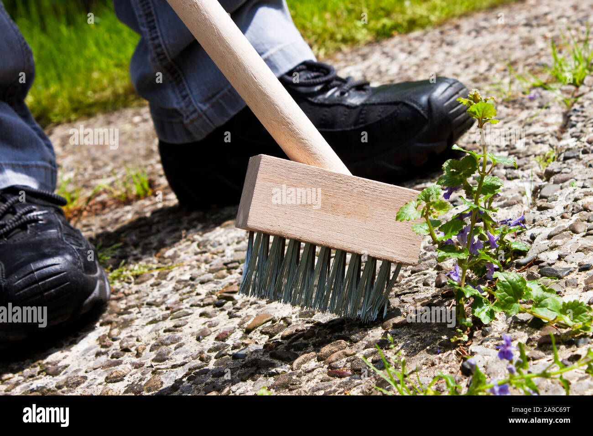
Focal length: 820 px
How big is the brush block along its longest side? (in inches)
5.2 in

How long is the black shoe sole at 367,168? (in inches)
11.4 in

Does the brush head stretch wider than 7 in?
no

